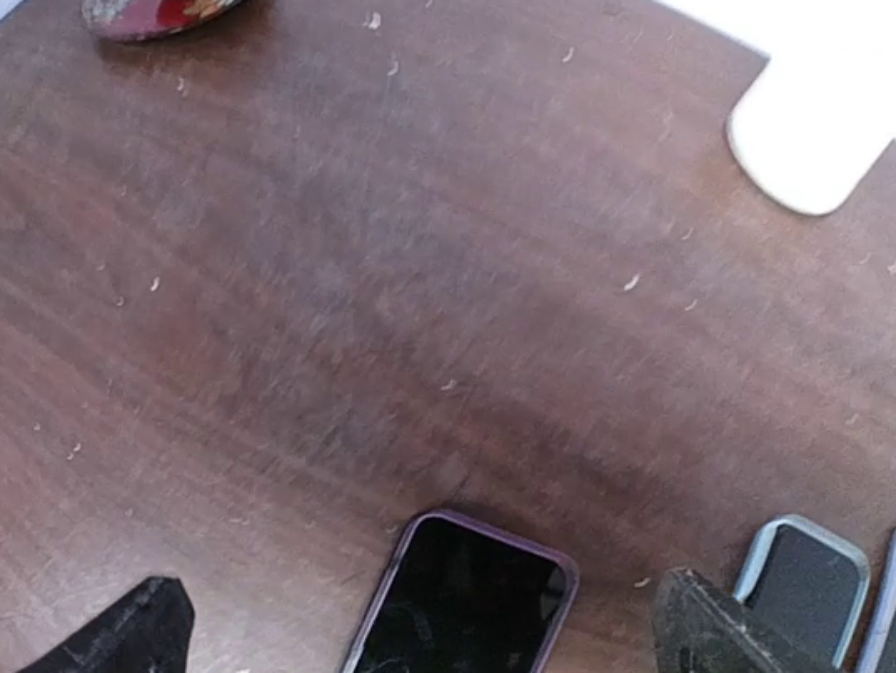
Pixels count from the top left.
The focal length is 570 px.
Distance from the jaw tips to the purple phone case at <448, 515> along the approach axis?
10.4 cm
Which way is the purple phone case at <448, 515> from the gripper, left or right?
Right
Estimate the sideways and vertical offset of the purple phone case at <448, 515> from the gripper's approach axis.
Right: 1.2 cm, then down: 7.3 cm
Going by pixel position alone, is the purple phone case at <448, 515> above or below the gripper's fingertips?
Above
